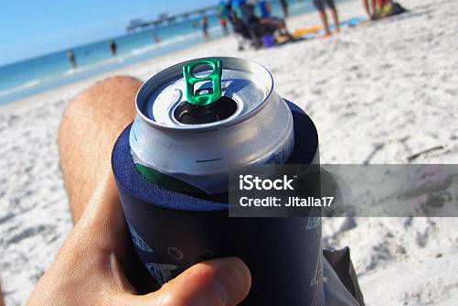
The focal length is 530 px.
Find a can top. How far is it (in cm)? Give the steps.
Location: (205, 92)
Edges: (135, 103), (272, 81)
Apparent span = sqrt((272 - 135)^2 + (103 - 81)^2) = 139 px
Physical span: about 5.7 cm
Distance = focal length * physical span / apparent span = 530 * 5.7 / 139 = 21.7 cm
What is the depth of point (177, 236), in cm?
20.2
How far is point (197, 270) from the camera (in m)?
0.201
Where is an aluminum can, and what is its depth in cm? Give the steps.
Location: (216, 125)
Edges: (130, 136), (287, 108)
Apparent span = sqrt((287 - 130)^2 + (136 - 108)^2) = 159 px
Physical span: about 6.2 cm
Distance = focal length * physical span / apparent span = 530 * 6.2 / 159 = 20.7 cm
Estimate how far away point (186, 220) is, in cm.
19.7
